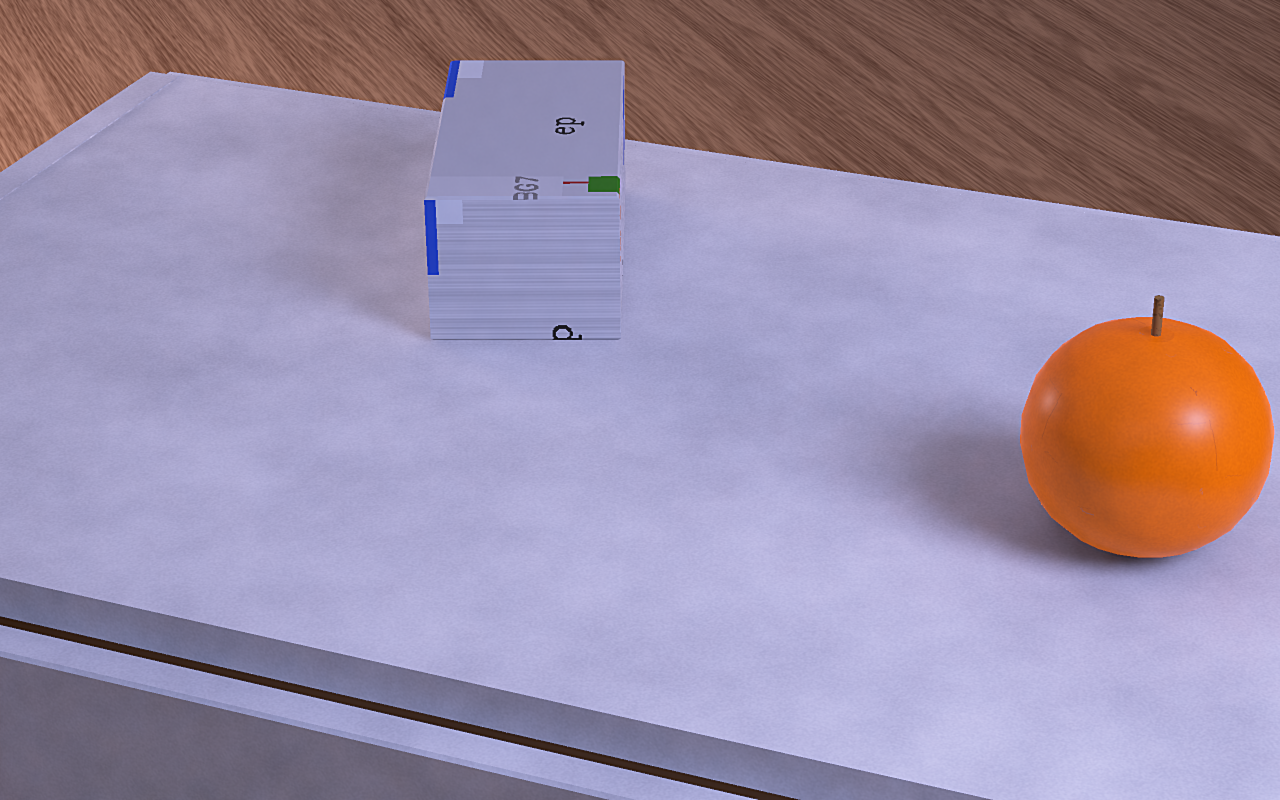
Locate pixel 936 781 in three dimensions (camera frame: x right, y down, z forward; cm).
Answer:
(6.6, 8.5, 59.7)

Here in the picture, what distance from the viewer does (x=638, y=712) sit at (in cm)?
62.1

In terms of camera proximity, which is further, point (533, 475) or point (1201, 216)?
point (1201, 216)

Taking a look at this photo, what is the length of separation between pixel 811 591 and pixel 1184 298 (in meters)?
0.20

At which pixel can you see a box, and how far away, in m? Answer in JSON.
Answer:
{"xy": [528, 202], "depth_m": 0.766}

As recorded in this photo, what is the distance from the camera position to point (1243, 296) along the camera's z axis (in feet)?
2.66

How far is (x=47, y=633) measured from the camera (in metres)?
0.87

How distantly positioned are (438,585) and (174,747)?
7.6cm

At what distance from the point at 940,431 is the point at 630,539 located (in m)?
0.10

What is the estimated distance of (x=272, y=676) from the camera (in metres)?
0.66

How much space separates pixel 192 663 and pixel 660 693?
0.27m

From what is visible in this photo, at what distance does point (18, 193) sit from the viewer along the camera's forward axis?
2.897 feet

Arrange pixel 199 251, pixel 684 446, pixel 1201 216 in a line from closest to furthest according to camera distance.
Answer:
pixel 684 446
pixel 199 251
pixel 1201 216

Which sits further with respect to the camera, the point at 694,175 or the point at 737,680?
the point at 694,175

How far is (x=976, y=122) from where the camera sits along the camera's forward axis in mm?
1906

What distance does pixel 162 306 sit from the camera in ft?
2.65

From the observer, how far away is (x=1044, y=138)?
188.0 cm

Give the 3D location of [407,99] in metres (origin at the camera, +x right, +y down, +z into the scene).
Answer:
(-0.169, -0.219, 1.951)
